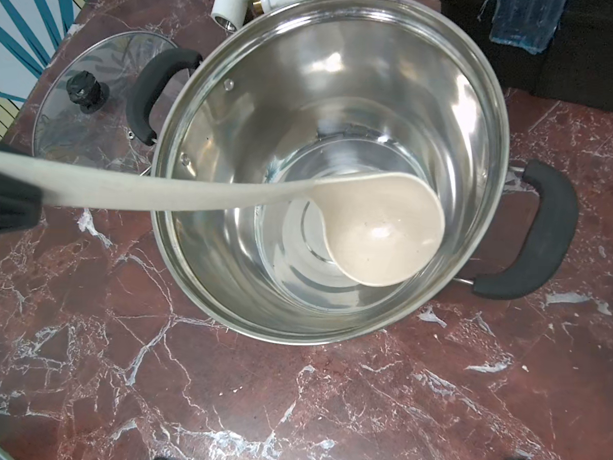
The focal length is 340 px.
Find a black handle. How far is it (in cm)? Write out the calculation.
Location: (533, 268)
Endpoints: (505, 299), (562, 174)
Size in the image = sqrt((562 - 505)**2 + (299 - 174)**2) = 137 px
Actual size ~ 7.6 cm
Distance from the camera = focal length * actual size / size in the image = 340 * 7.6 / 137 = 18.9 cm
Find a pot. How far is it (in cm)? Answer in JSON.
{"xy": [350, 84], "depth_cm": 31.2}
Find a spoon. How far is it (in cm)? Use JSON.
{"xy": [381, 211], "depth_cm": 23.6}
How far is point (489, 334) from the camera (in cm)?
30.0
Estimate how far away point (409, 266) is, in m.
0.244
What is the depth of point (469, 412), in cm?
28.9
